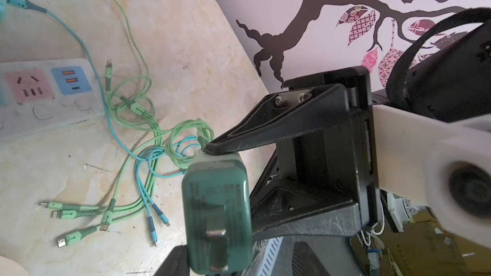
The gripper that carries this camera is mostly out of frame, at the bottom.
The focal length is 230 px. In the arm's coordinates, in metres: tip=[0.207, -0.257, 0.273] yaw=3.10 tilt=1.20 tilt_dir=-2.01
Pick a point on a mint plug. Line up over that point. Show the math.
Mint plug: pixel (216, 216)
Spot straight below the gripper: (239, 258)
Offset right in the picture ~ -0.016 m
Offset up in the picture ~ 0.013 m
Picture right, in the arm's axes = (cos(yaw), sin(yaw)) = (cos(3.10), sin(3.10)) = (-0.999, 0.042)
Picture up, in the arm's axes = (-sin(yaw), cos(yaw)) = (-0.042, -0.999)
Move = offset right * picture right + offset up * picture up = -0.016 * (-0.999, 0.042) + 0.013 * (-0.042, -0.999) = (0.015, -0.014) m
Goal = tip + move = (0.207, -0.257) + (0.015, -0.014) = (0.222, -0.271) m
Distance to move = sqrt(0.015**2 + (-0.014)**2) = 0.021 m
Lined up to begin with (within 0.02 m)? 0.021 >= 0.02, so no
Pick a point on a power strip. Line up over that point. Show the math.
Power strip: pixel (14, 117)
Spot straight below the gripper: (239, 258)
Offset right in the picture ~ -0.102 m
Offset up in the picture ~ 0.127 m
Picture right, in the arm's axes = (cos(yaw), sin(yaw)) = (cos(3.10), sin(3.10)) = (-0.999, 0.042)
Picture up, in the arm's axes = (-sin(yaw), cos(yaw)) = (-0.042, -0.999)
Move = offset right * picture right + offset up * picture up = -0.102 * (-0.999, 0.042) + 0.127 * (-0.042, -0.999) = (0.097, -0.131) m
Goal = tip + move = (0.207, -0.257) + (0.097, -0.131) = (0.304, -0.388) m
Distance to move = sqrt(0.097**2 + (-0.131)**2) = 0.163 m
Lined up to begin with (within 0.02 m)? 0.163 >= 0.02, so no
